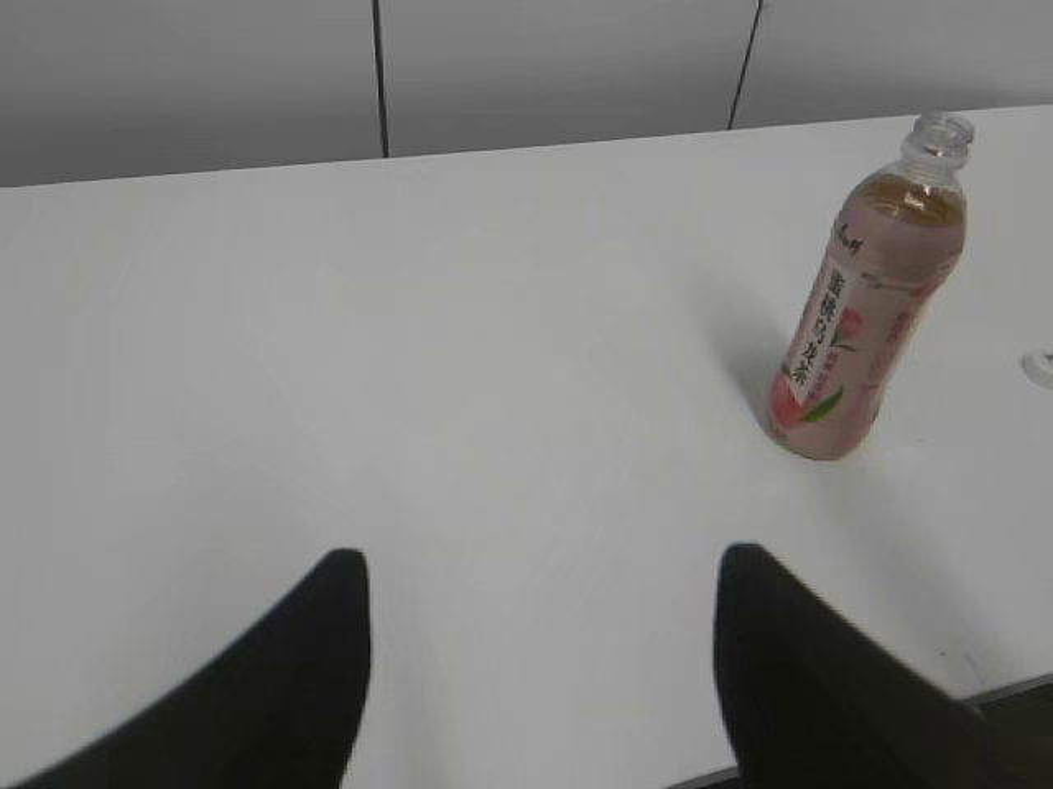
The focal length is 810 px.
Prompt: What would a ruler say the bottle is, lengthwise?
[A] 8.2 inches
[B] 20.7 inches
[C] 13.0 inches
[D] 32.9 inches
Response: A

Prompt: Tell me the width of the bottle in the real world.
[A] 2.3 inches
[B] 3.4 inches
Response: A

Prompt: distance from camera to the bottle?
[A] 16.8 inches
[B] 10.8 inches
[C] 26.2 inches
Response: A

